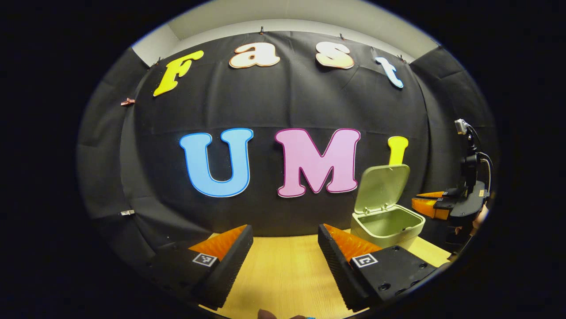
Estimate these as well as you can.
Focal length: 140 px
**Question:** Need to know the nearer one: pixel (285, 237) or the bin at (387, 225).
**Answer:** The bin at (387, 225)

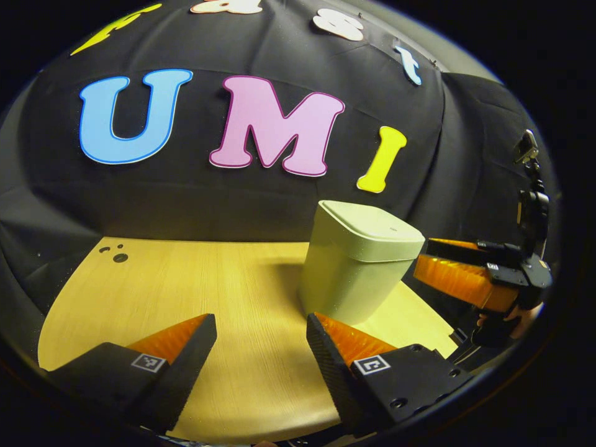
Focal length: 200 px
**Question:** Need to know the nearer one: the pale green desktop bin at (355, 274) or pixel (234, 112).
**Answer:** The pale green desktop bin at (355, 274)

